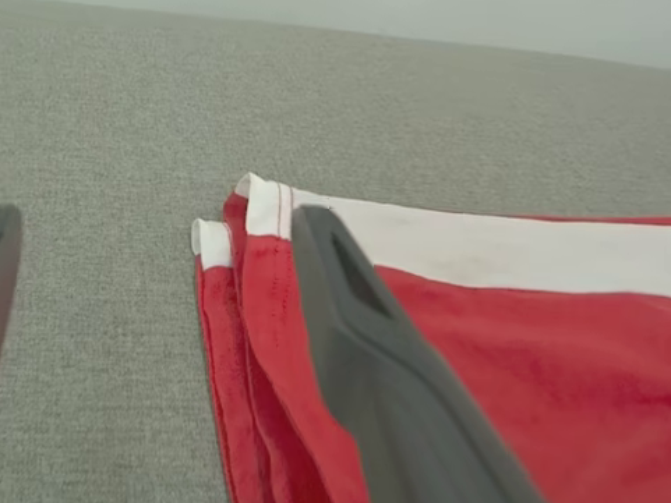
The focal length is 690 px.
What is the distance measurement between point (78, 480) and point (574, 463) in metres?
0.146

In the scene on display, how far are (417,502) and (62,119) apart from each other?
265mm

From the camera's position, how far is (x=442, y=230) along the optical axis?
0.957 feet

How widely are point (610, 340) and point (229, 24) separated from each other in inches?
10.96

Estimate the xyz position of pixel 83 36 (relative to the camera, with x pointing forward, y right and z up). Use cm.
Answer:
(35.3, -13.8, 11.9)

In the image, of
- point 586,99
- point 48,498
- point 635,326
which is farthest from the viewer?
point 586,99

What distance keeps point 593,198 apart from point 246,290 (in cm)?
20.6

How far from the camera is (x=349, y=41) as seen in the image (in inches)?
17.55

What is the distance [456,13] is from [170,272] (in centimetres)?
51.6

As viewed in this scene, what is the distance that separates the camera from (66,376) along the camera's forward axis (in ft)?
0.675

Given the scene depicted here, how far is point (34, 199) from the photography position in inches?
9.72

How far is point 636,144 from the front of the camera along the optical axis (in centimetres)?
43.2

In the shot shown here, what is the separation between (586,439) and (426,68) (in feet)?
0.836

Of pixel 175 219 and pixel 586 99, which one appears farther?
pixel 586 99

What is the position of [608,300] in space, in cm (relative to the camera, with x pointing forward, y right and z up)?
(29.2, 9.8, -1.6)

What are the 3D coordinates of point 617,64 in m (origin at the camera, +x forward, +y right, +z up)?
(0.543, 0.198, 0.137)

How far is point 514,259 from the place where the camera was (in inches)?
11.56

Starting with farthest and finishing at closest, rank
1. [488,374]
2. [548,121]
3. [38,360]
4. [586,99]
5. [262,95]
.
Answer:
[586,99] > [548,121] > [262,95] > [488,374] > [38,360]

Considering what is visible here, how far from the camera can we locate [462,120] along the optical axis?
1.290 ft

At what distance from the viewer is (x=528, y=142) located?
1.293 ft

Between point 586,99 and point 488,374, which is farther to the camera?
point 586,99

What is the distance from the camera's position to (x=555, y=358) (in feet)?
0.852

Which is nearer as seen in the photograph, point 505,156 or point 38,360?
point 38,360
